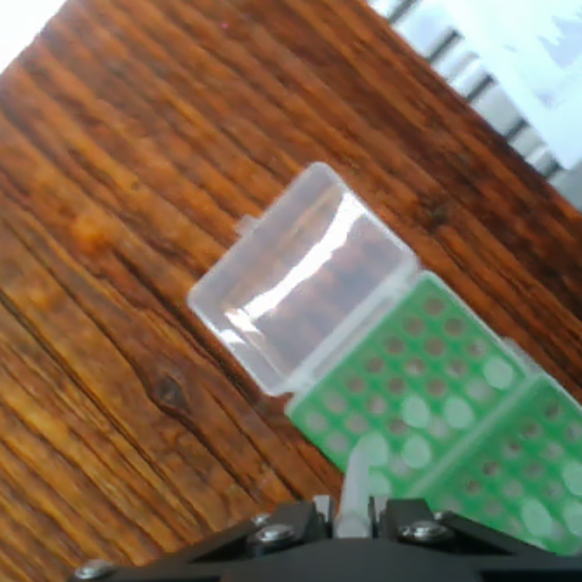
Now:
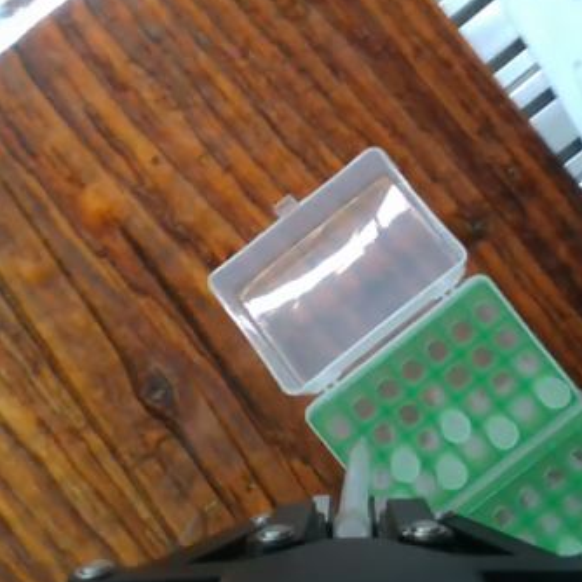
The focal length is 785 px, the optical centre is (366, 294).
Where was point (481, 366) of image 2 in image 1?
[435, 356]
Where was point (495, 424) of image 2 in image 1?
[452, 406]
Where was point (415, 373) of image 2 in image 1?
[377, 367]
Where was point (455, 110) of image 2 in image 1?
[405, 104]
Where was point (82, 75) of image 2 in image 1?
[59, 115]
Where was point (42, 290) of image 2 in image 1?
[54, 313]
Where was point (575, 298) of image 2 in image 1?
[538, 268]
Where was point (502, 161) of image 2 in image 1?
[452, 148]
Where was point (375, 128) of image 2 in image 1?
[330, 131]
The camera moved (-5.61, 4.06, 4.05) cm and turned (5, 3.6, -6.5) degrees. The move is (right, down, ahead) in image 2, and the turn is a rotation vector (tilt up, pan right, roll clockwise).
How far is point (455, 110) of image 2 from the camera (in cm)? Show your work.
Same point in image 1: (405, 104)
Lens distortion: small
Without the rotation = (405, 104) rotated by (-5, -3.6, 6.5) degrees = (372, 178)
Shift in x = 372 - 455 = -83 px
Pixels from centre = 372 - 366 = 6 px
Depth = (focal length * move right - pixels from centre * move ahead) / shift = (785 * (-5.61) - 6 * 4.05) / (-83) = (-4403.85 - 24.3) / (-83) = -4428.15 / (-83) = 53.4 cm
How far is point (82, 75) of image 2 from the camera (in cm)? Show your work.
Same point in image 1: (59, 115)
Lens distortion: small
Without the rotation = (59, 115) rotated by (-5, -3.6, 6.5) degrees = (26, 146)
Shift in y = 146 - 75 = 71 px
Pixels from centre = 146 - 294 = -148 px
Depth = (focal length * move down - pixels from centre * move ahead) / shift = (785 * 4.06 - (-148) * 4.05) / 71 = (3187.1 - (-599.4)) / 71 = 3786.5 / 71 = 53.3 cm
